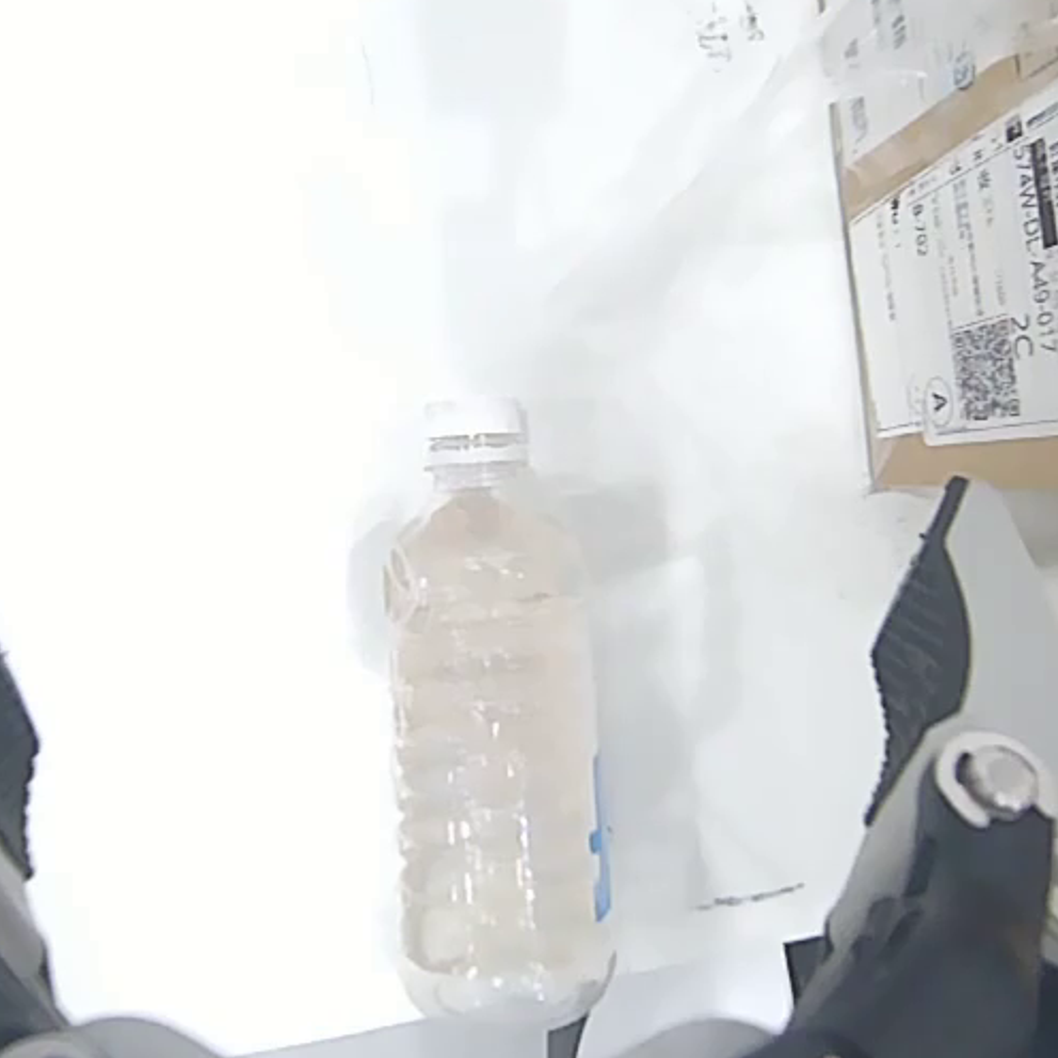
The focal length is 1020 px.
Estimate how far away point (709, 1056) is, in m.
0.062
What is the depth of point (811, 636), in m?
0.352
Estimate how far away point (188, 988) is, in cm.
33.7
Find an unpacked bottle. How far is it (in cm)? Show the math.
Pixel: (493, 756)
Edge pixels: (478, 403), (509, 1014)
Span in pixels = √((509 - 478)² + (1014 - 403)²) = 612 px
Physical span ≈ 16.8 cm
Depth = focal length × physical span / span in pixels = 1020 × 16.8 / 612 = 28.0 cm
